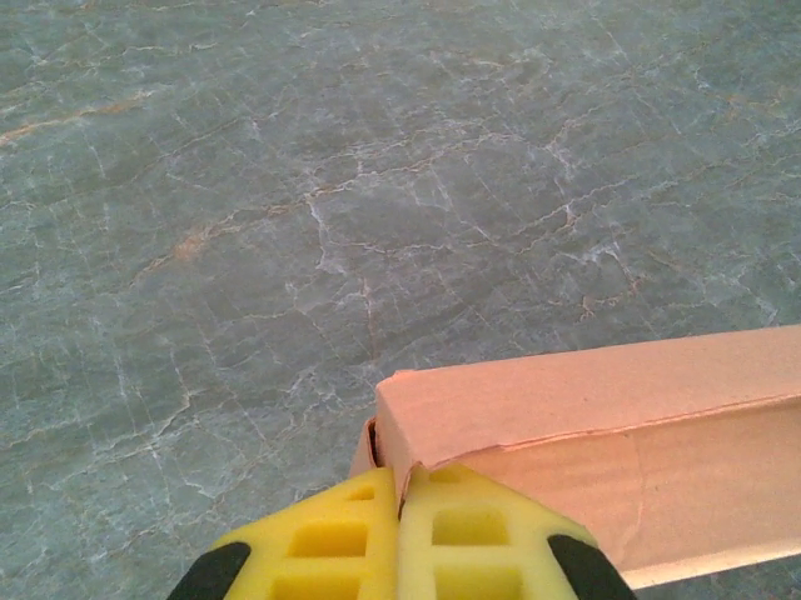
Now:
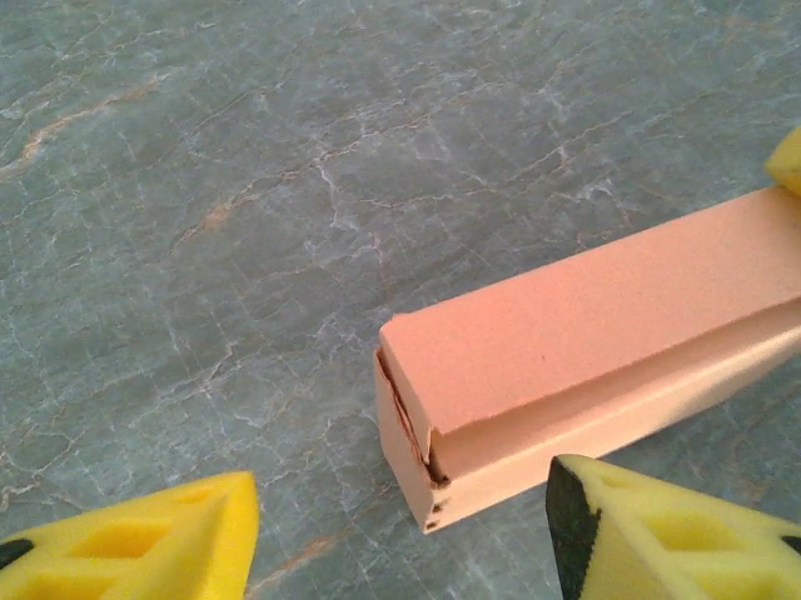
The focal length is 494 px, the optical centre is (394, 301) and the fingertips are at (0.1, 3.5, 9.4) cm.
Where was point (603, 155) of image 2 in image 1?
[610, 217]
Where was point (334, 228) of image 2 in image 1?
[321, 270]
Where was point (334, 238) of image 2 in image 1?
[320, 281]
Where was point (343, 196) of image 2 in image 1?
[333, 237]
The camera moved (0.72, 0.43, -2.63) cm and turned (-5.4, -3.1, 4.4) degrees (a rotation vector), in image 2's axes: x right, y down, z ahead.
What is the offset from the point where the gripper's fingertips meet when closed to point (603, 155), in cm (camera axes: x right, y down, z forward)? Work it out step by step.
Match in image 1: (610, 217)
Lens distortion: small
With the camera's turn undone = (610, 217) rotated by (5.4, 3.1, -4.4) degrees = (639, 147)
Disparity in x = 639 - 603 = 36 px
Pixels from centre = 639 - 394 = 245 px
Depth = (focal length * move right - pixels from centre * move ahead) / disparity = (494 * 0.72 - 245 * (-2.63)) / 36 = (355.68 - (-644.35)) / 36 = 1000.03 / 36 = 27.8 cm
Right of the camera ≈ 11.9 cm
Down from the camera ≈ -8.3 cm
From the fingertips = (right, down, depth) - fingertips = (11.9, -8.3, 27.8) - (0.1, 3.5, 9.4) = (11.8, -11.8, 18.4) cm
Between the fingers? no
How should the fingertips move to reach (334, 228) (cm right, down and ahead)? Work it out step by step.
Match in image 1: (321, 270)
Lens distortion: small, but the parallax is too slight for a reliable depth
Depth by eye ≈ 25.8 cm
Right of the camera = (x - centre x) * depth / focal length = (334 - 394) * 25.8 / 494 = -3.1 cm
Down from the camera = (y - centre y) * depth / focal length = (228 - 301) * 25.8 / 494 = -3.8 cm
From the fingertips = (right, down, depth) - fingertips = (-3.1, -3.8, 25.8) - (0.1, 3.5, 9.4) = (-3.2, -7.3, 16.4) cm
Between the fingers? no
